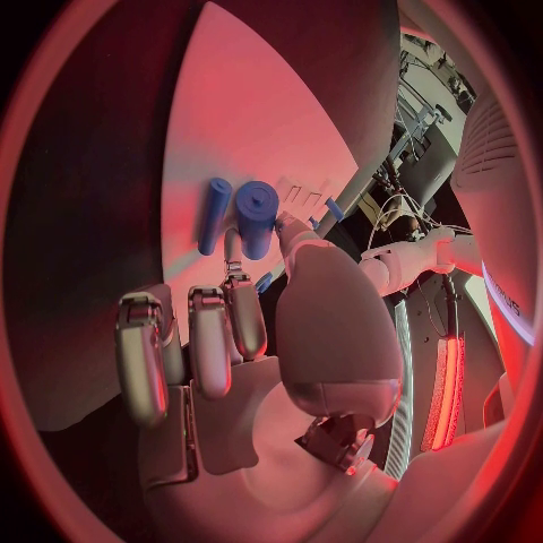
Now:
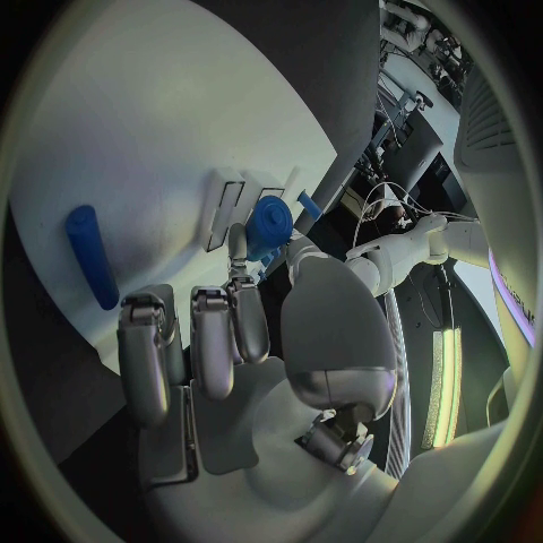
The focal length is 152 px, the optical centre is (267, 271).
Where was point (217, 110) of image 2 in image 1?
[294, 141]
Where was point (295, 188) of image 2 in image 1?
[325, 194]
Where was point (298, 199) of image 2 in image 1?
[325, 203]
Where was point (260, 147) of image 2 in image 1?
[309, 164]
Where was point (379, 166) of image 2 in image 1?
[396, 178]
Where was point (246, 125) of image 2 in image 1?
[305, 150]
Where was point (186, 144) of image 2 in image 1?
[275, 158]
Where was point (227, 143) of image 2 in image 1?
[294, 160]
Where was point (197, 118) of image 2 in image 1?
[284, 144]
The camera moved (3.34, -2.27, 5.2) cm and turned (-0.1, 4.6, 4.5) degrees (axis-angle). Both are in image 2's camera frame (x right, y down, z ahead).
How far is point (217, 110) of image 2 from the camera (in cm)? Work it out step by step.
Same point in image 1: (294, 141)
Lens distortion: too large to triangulate
Depth by eye ≈ 6.1 cm
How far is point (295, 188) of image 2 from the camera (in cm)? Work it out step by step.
Same point in image 1: (325, 194)
Lens distortion: too large to triangulate
Depth by eye ≈ 19.4 cm
